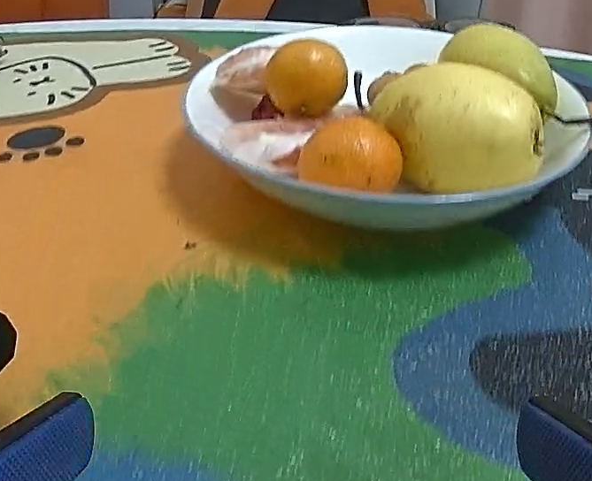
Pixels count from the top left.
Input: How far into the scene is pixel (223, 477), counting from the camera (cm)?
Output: Approximately 19.1 centimetres.
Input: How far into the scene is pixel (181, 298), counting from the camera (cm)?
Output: Approximately 25.9 centimetres.
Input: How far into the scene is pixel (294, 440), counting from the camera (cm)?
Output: Approximately 20.2 centimetres.
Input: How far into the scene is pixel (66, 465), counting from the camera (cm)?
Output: Approximately 11.6 centimetres.
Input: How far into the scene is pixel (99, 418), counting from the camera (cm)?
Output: Approximately 20.9 centimetres.
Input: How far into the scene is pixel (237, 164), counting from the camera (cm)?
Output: Approximately 26.4 centimetres.
